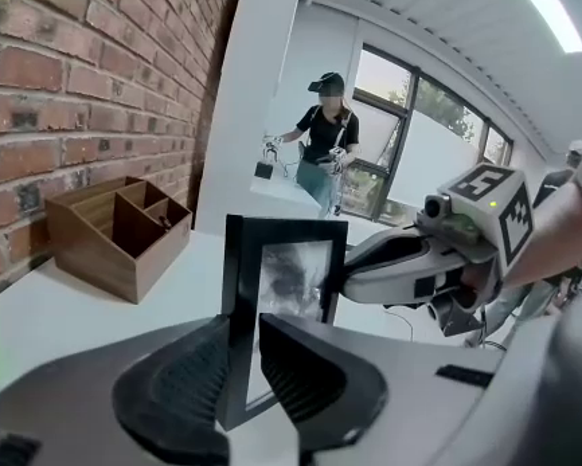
* **depth of the spot at x=156, y=120 (m):** 0.425
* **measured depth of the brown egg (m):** Not in this picture.
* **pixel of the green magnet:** Green magnet not found.
* **pixel of the person:** x=327, y=138
